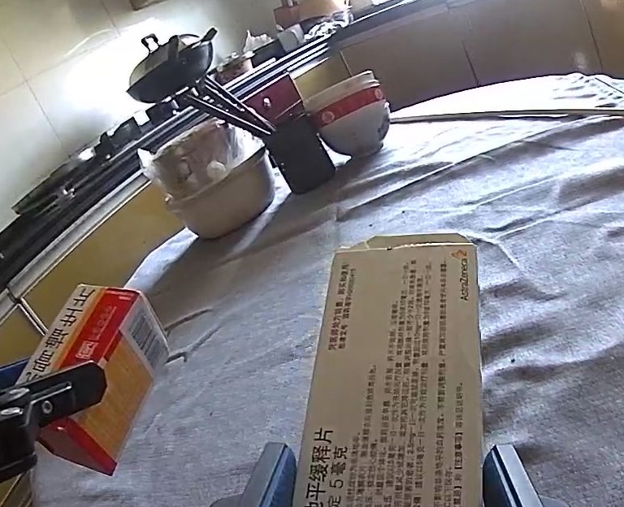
[request] What's the camera's distance to the surface at (297, 101)?
[reply] 1466 mm
[request] Is it more than 2000 mm from the camera to the surface at (114, 280)? (yes/no)
[reply] no
[request] What's the camera's distance to the surface at (178, 466)?
[reply] 337 mm
[request] Verify: the surface at (583, 348) has smaller depth from the camera than the surface at (386, 266). (yes/no)
[reply] no
[request] Could you estimate how far the surface at (564, 248) is from the camera?
[reply] 330 mm
[request] Compute the depth of the surface at (548, 229) in camera coordinates.
[reply] 358 mm
[request] Tell me how far it is between the surface at (564, 248) and the surface at (297, 101).
[reply] 1243 mm
